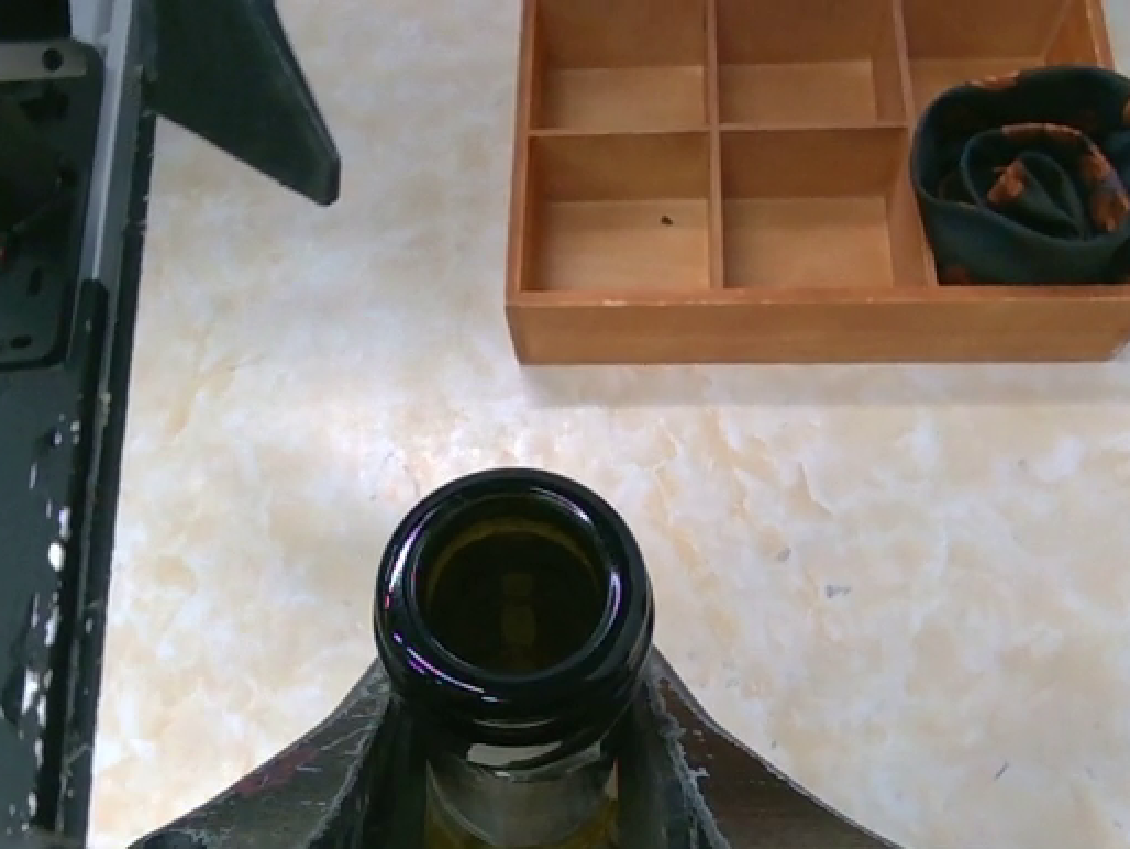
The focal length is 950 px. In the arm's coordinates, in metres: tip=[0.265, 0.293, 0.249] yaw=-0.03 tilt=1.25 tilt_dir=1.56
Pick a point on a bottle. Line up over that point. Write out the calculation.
Bottle: at (513, 594)
Where the gripper would land: (531, 665)
Gap right in the picture ~ 0.000 m
Gap up in the picture ~ -0.002 m
Picture right, in the arm's axes = (cos(yaw), sin(yaw)) = (cos(-0.03), sin(-0.03)) = (1.000, -0.030)
Picture up, in the arm's axes = (-sin(yaw), cos(yaw)) = (0.030, 1.000)
Move = gap right * picture right + gap up * picture up = 0.000 * (1.000, -0.030) + (-0.002) * (0.030, 1.000) = (0.000, -0.002) m
New position = tip + move = (0.265, 0.293) + (0.000, -0.002) = (0.265, 0.291) m
Length of the move = sqrt(0.000**2 + (-0.002)**2) = 0.002 m
Lined up already (within 0.02 m)? 0.002 < 0.02, so yes
